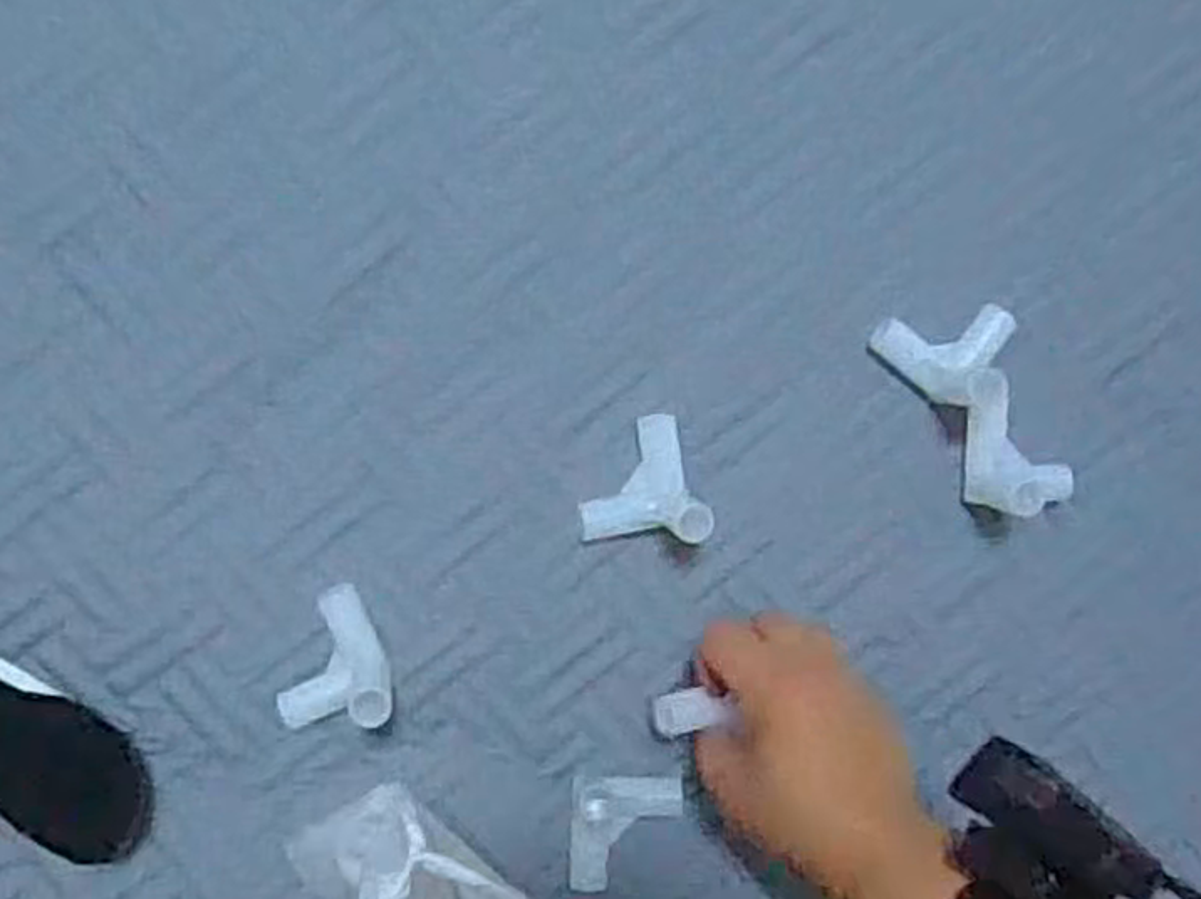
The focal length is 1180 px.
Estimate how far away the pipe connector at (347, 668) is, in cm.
53.4
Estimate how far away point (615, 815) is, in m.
0.562
